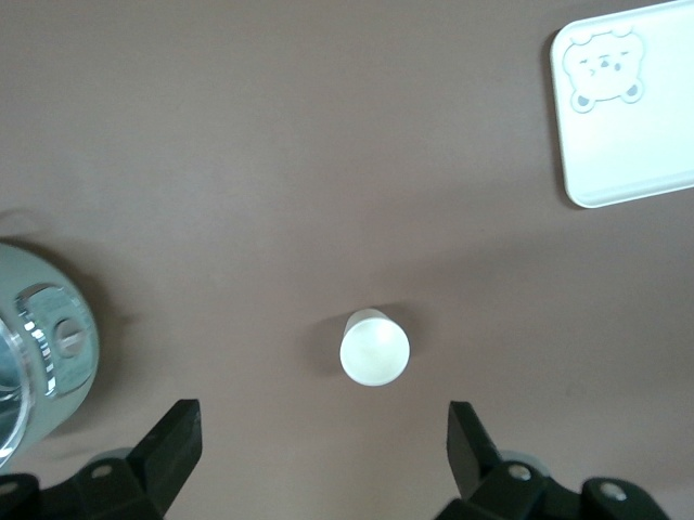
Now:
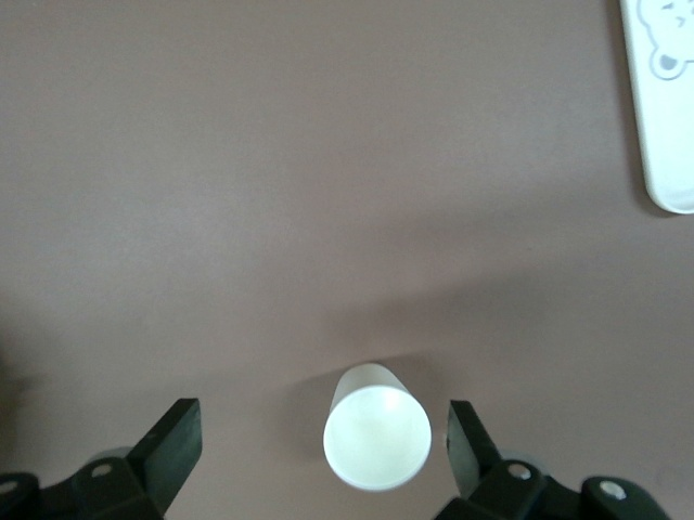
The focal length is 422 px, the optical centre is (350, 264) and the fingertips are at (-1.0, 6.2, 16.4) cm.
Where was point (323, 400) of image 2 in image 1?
[337, 333]
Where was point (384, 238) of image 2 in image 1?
[382, 221]
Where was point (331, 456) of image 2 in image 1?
[344, 364]
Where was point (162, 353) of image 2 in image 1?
[225, 301]
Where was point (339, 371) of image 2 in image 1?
[348, 313]
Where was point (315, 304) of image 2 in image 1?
[332, 267]
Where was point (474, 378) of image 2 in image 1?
[442, 320]
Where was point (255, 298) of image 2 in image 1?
[290, 262]
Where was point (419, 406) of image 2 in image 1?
[403, 333]
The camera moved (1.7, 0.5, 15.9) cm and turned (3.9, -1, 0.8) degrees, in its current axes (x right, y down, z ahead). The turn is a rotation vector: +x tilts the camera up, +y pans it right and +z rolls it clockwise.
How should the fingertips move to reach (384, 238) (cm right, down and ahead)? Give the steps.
Same point in image 1: (382, 221)
Lens distortion: small, but there's too little parallax to triangulate reliably
Depth ≈ 36.7 cm
Right of the camera = (x - centre x) * depth / focal length = (384 - 350) * 36.7 / 422 = 3.0 cm
Down from the camera = (y - centre y) * depth / focal length = (238 - 264) * 36.7 / 422 = -2.3 cm
Offset = (right, down, depth) - fingertips = (3.0, -2.3, 36.7) - (-1.0, 6.2, 16.4) = (4.0, -8.5, 20.3) cm
Would the fingertips close on that exact spot? no
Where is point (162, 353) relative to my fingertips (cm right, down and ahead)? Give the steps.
Same point in image 1: (225, 301)
Lens distortion: small
Without the rotation = (225, 301) rotated by (-3.9, 1, -0.8) degrees = (233, 332)
Parallax in x = 233 - 162 = 71 px
Pixels from centre = 233 - 350 = -117 px
Depth = (focal length * move right - pixels from centre * move ahead) / parallax = (422 * 1.7 - (-117) * 15.9) / 71 = (717.4 - (-1860.3)) / 71 = 2577.7 / 71 = 36.3 cm
Right of the camera = (x - centre x) * depth / focal length = (162 - 350) * 36.3 / 422 = -16.2 cm
Down from the camera = (y - centre y) * depth / focal length = (353 - 264) * 36.3 / 422 = 7.7 cm
Offset = (right, down, depth) - fingertips = (-16.2, 7.7, 36.3) - (-1.0, 6.2, 16.4) = (-15.2, 1.5, 19.9) cm
Would the fingertips close on that exact spot? no
